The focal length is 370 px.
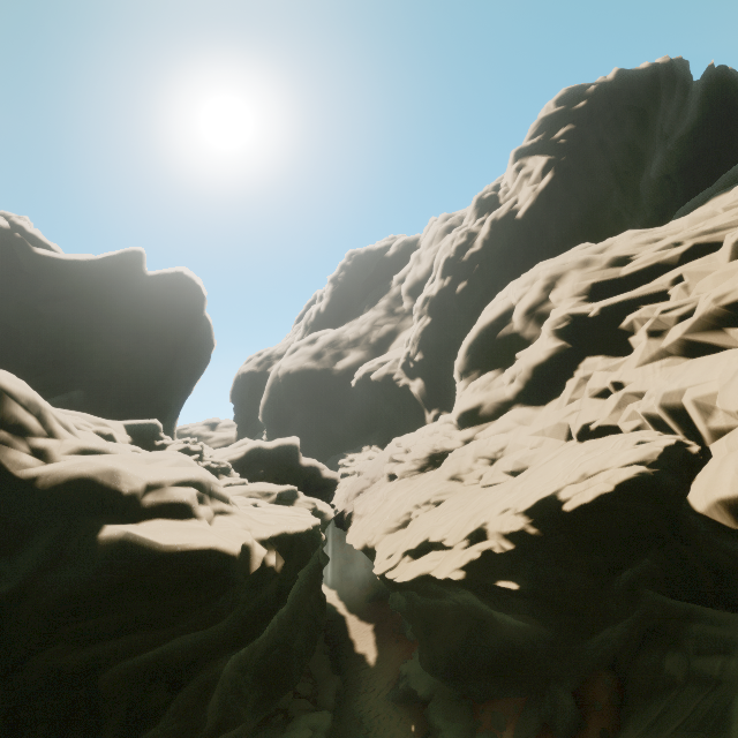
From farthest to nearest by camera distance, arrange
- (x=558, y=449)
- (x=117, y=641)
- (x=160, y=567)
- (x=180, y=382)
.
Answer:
(x=180, y=382)
(x=558, y=449)
(x=117, y=641)
(x=160, y=567)

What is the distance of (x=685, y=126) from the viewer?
4556 centimetres

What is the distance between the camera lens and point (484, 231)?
4456 centimetres

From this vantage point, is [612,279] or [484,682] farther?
[612,279]

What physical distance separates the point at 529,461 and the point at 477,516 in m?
5.76

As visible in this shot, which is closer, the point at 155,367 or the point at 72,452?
the point at 72,452

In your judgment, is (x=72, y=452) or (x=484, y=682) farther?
(x=484, y=682)

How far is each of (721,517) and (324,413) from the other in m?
63.8

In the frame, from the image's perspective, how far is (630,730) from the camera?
11.8 meters

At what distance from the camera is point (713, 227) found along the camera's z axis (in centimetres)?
1744

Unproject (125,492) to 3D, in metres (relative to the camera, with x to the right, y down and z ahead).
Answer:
(-4.14, 2.11, 6.27)

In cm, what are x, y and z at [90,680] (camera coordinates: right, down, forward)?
(-478, 535, 633)

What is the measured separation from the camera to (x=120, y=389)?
117ft

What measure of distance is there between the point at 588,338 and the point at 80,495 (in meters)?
21.2

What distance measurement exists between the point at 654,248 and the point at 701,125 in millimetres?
41702

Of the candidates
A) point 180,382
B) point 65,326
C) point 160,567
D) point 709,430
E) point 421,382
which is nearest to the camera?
point 160,567

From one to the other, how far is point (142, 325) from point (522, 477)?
37.6m

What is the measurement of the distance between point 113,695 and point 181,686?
1705mm

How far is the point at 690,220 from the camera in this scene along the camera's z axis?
68.8ft

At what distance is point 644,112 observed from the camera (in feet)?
132

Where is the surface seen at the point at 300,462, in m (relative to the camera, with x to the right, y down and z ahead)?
(-5.84, 8.00, 31.41)

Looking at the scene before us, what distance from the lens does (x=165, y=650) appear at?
25.3 feet

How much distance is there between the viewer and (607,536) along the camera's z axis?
10.7 meters
